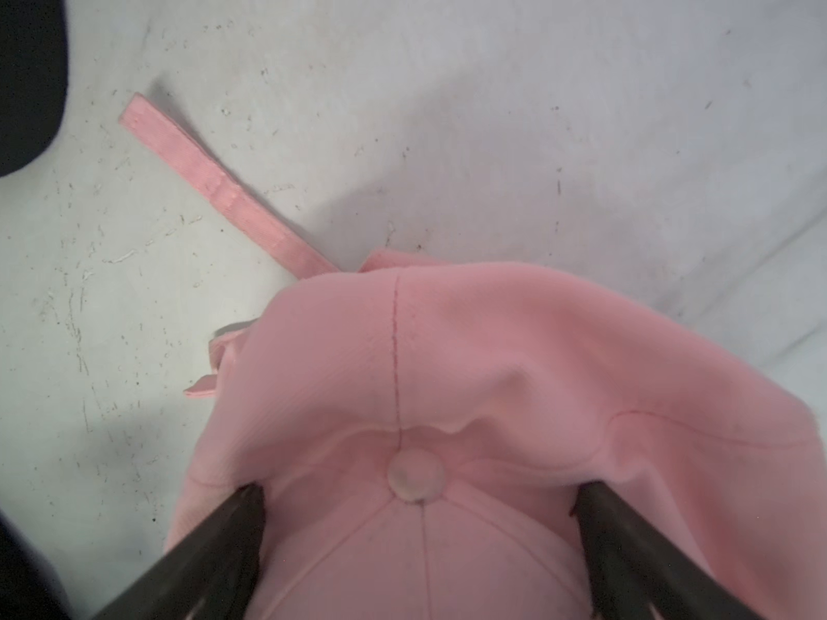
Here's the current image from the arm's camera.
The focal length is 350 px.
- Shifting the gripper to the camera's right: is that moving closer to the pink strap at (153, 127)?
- no
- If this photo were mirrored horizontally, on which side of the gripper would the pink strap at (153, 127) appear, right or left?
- right
